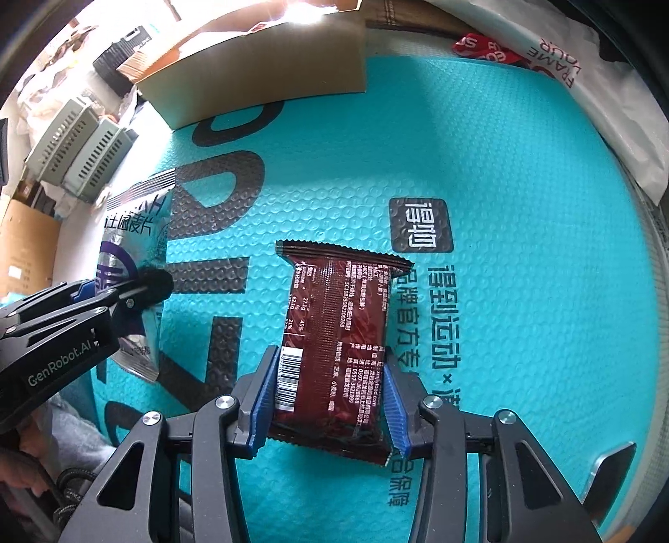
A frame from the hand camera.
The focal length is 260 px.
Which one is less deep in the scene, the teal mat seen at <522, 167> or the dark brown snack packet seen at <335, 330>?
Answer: the dark brown snack packet
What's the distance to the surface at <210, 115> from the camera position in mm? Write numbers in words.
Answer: two hundred thirteen millimetres
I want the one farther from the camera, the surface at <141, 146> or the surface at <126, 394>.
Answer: the surface at <141, 146>
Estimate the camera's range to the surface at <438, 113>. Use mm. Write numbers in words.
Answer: one hundred seventy millimetres
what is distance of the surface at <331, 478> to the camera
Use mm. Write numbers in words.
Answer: one hundred twelve millimetres
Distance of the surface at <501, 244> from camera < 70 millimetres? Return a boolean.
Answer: false
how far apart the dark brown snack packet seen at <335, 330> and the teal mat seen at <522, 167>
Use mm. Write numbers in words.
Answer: one hundred ninety-two millimetres
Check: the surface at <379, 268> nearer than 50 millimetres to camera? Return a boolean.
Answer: false
